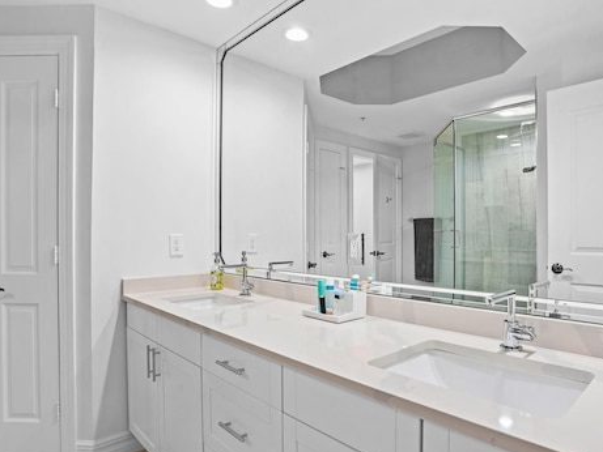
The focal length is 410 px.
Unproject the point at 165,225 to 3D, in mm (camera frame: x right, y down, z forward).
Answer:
(-742, -1, 2355)

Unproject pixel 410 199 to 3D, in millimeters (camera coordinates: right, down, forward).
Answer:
(389, -95, 1432)

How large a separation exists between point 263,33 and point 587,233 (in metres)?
1.89

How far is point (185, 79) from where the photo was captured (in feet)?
8.08

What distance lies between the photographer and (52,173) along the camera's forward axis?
7.10 feet

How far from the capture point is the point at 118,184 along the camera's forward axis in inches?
86.9

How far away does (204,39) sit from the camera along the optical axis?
2.49 meters

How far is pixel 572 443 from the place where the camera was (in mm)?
597

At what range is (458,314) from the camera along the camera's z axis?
50.6 inches

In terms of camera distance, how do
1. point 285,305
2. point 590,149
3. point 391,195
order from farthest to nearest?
point 285,305, point 391,195, point 590,149

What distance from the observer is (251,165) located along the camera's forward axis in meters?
2.47

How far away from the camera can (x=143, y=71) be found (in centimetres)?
231

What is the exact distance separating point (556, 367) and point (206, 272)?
1965 millimetres

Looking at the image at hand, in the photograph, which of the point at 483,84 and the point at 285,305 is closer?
the point at 483,84

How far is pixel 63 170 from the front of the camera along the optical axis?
2.15 m

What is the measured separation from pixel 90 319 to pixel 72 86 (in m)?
1.15

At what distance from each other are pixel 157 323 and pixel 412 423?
4.53 feet

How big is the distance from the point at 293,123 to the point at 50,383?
1783 millimetres

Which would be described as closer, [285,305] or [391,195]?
[391,195]

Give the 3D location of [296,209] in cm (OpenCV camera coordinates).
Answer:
(-2, -8, 212)

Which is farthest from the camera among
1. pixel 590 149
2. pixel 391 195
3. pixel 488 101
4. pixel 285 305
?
pixel 285 305

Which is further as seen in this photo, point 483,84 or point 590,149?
point 483,84

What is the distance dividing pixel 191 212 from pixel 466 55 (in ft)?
5.58
